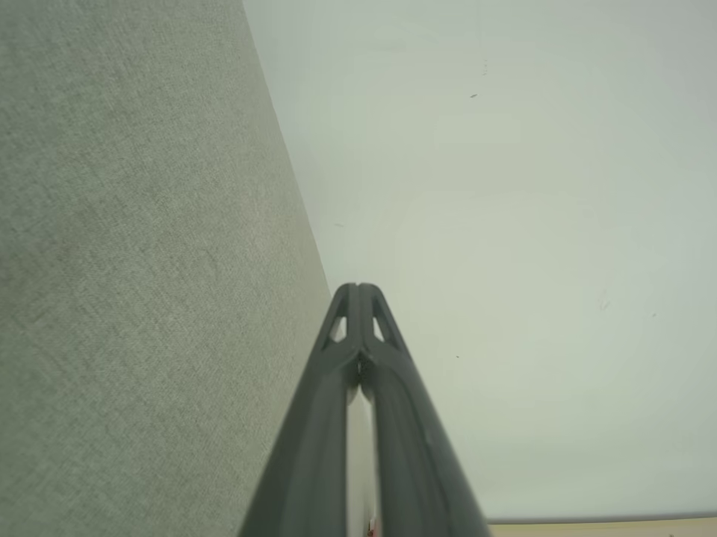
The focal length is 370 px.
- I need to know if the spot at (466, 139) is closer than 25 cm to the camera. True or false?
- False.
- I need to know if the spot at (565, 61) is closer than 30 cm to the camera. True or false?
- False.
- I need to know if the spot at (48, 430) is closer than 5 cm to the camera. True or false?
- False.
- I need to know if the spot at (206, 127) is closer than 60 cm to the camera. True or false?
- True.
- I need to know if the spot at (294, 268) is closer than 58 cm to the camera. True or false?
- True.
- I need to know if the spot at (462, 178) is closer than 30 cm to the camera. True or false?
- False.
